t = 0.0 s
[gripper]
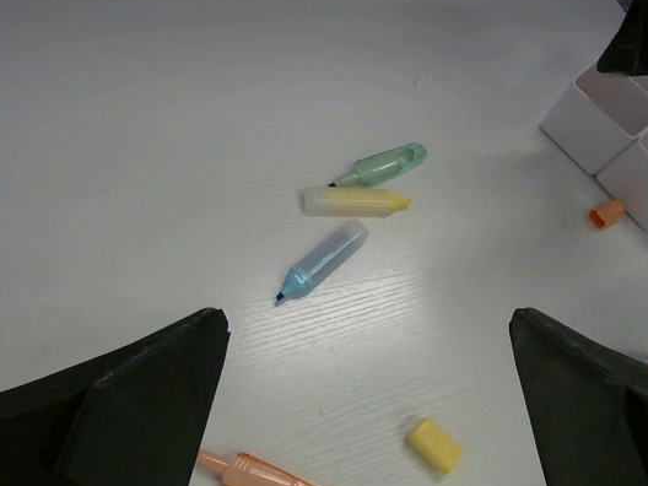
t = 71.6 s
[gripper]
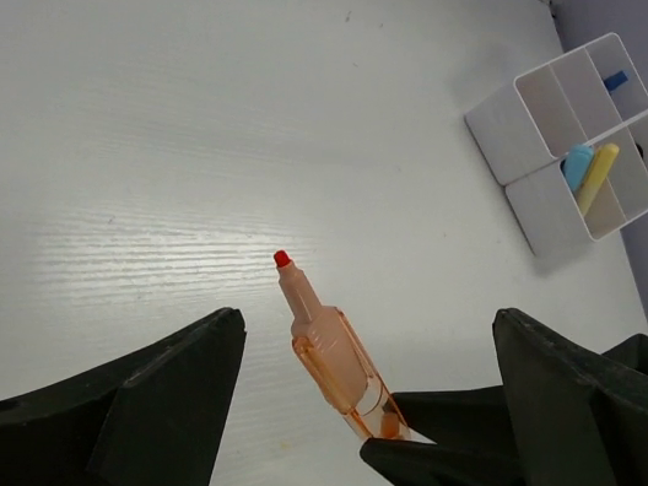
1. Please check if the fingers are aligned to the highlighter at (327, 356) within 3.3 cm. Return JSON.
{"result": false}
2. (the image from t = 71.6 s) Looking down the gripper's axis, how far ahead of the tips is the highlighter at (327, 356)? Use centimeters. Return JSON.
{"result_cm": 1.3}
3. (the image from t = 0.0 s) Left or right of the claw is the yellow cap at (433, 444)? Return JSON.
{"result": "right"}
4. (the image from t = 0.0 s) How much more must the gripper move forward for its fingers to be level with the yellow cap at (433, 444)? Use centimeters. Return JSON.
{"result_cm": 4.0}
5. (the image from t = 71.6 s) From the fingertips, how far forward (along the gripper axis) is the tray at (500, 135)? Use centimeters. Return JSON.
{"result_cm": 34.4}
